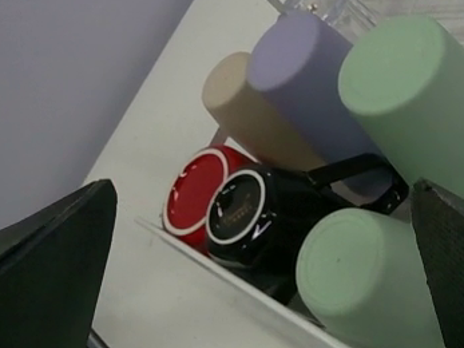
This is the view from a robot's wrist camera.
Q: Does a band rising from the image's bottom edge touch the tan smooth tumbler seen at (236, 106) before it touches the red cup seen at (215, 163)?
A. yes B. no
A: B
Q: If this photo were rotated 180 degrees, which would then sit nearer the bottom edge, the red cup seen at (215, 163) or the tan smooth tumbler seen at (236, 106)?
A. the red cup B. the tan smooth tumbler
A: B
